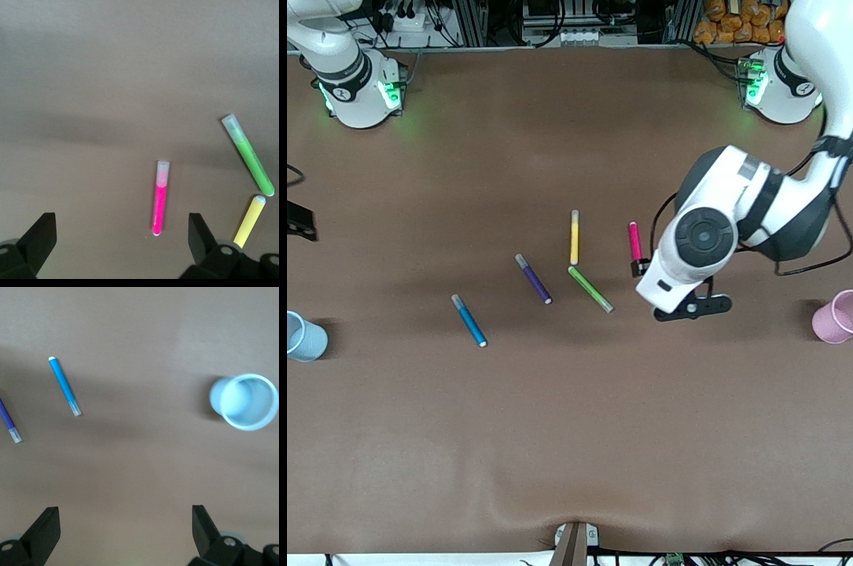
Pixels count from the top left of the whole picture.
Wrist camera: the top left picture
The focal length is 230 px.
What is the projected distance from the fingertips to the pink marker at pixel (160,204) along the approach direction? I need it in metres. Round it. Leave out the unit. 0.17
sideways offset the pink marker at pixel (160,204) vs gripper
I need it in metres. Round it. right by 0.04
